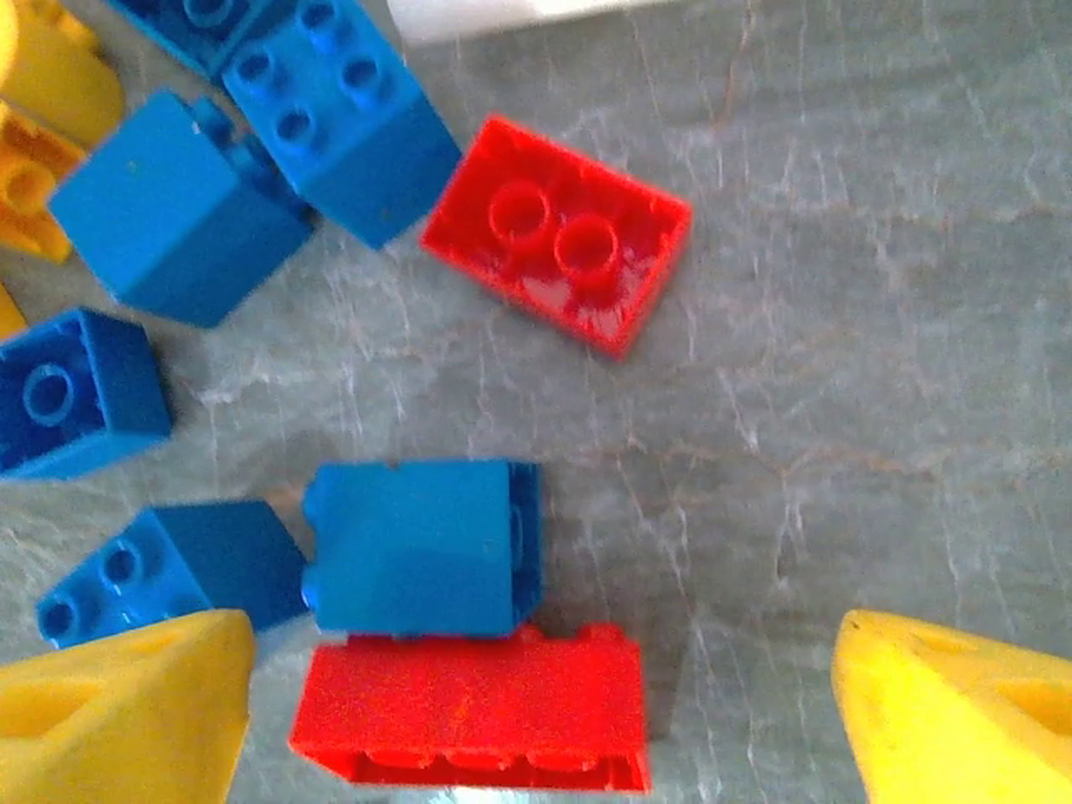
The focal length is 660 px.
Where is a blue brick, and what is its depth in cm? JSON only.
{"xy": [419, 545], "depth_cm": 12.1}
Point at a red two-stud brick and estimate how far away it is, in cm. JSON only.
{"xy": [556, 231], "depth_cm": 13.6}
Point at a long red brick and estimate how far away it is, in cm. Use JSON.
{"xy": [469, 716], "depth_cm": 11.4}
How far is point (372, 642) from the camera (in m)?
0.125
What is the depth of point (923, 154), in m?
0.143
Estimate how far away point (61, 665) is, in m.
0.073
